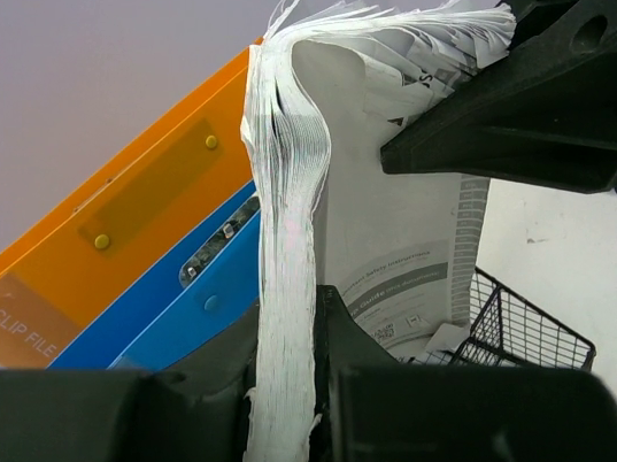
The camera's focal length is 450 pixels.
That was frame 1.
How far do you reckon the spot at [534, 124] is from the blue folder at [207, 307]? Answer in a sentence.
They're about 14.3cm apart.
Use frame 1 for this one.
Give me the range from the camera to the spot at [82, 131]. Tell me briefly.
About 37.8cm.
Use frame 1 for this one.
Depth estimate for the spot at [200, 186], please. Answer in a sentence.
The depth is 28.1cm.
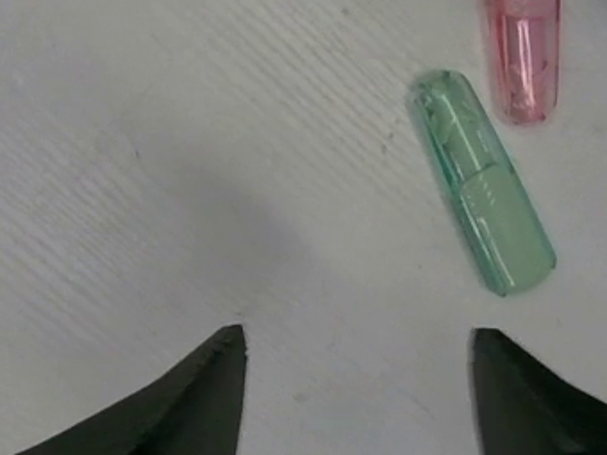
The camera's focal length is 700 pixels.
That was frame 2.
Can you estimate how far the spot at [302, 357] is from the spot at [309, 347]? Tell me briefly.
0.5cm
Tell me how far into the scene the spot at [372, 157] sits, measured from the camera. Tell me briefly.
Close to 24.5cm.
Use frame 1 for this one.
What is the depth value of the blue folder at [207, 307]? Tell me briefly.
Depth: 19.3cm.
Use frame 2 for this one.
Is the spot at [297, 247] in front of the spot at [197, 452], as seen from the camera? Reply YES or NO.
NO.
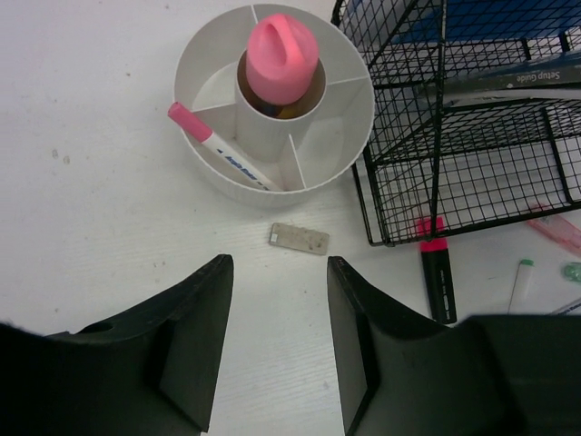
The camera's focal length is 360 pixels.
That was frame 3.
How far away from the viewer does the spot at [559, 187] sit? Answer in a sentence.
The depth is 39.4cm.
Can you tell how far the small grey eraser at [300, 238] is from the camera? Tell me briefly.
Around 33.0cm.
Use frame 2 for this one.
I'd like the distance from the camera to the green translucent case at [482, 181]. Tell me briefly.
Roughly 24.2cm.
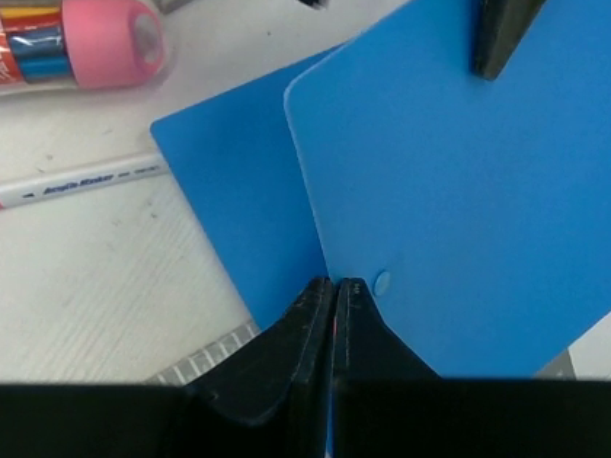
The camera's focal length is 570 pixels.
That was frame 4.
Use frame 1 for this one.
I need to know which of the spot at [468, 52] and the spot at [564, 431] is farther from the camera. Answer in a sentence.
The spot at [468, 52] is farther.
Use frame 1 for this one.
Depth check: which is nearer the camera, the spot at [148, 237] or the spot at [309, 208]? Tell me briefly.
The spot at [309, 208], I think.
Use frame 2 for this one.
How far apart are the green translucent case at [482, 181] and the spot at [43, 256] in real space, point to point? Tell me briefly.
About 14.9cm, straight-line.
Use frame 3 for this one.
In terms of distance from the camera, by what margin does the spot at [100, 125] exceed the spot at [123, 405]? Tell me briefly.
Something like 26.4cm.
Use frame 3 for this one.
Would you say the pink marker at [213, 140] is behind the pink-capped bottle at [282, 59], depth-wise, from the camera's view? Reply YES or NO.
YES.
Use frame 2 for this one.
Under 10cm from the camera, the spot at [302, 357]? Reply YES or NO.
NO.
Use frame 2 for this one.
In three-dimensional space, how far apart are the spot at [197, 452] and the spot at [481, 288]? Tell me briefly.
Best guess: 17.3cm.
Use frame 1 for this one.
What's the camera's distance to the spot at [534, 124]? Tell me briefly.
Roughly 13.9cm.
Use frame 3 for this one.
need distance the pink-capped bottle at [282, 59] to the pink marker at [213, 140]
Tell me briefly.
Approximately 8.1cm.
